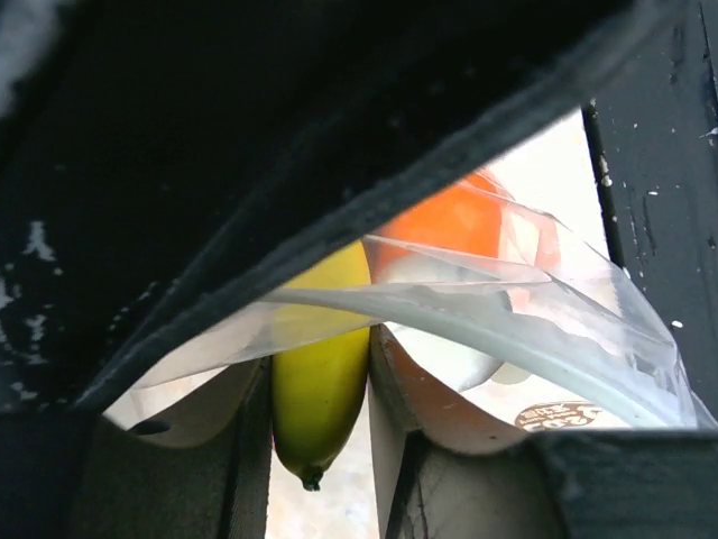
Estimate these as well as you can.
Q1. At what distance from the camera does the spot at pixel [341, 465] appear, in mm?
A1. 324 mm

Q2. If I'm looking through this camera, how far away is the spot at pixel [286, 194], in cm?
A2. 3.9 cm

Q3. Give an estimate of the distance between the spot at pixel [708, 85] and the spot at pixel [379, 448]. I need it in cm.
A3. 28.8 cm

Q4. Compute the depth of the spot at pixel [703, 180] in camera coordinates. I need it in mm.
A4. 283 mm

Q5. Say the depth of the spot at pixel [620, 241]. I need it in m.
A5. 0.292 m

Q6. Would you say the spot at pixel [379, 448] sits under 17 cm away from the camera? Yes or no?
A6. Yes

